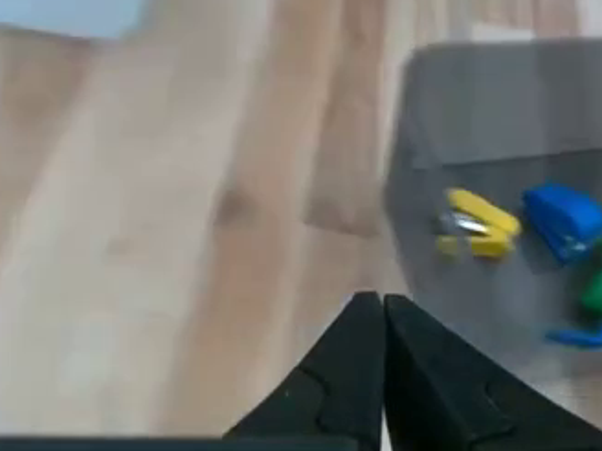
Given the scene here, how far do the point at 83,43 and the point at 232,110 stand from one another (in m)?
0.098

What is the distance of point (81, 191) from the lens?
296mm

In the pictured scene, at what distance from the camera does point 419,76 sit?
0.823ft

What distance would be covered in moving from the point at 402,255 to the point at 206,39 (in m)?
0.180

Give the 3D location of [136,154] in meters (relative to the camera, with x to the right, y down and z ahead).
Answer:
(-0.084, -0.037, 0.310)

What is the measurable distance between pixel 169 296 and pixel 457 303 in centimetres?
12.9

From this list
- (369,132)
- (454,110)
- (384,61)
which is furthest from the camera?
(384,61)

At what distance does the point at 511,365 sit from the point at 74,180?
220 millimetres

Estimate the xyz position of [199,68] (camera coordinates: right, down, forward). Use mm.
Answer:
(-59, -91, 347)

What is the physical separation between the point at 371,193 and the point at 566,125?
117 millimetres

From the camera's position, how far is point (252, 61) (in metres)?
0.354

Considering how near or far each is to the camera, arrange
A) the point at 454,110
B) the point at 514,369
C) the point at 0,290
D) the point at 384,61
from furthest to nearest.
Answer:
the point at 384,61
the point at 454,110
the point at 0,290
the point at 514,369

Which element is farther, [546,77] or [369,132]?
[369,132]

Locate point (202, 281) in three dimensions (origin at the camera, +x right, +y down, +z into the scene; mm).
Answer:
(-45, 26, 278)

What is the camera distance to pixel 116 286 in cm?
27.2

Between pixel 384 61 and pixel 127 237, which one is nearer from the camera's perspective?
pixel 127 237

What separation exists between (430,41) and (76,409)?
0.294 m

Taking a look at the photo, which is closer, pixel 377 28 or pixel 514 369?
pixel 514 369

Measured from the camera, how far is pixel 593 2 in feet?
1.388

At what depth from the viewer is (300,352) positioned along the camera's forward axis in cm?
26.4

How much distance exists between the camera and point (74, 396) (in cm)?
24.5

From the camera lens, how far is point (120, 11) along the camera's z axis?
0.334 meters

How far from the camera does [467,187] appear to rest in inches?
12.56
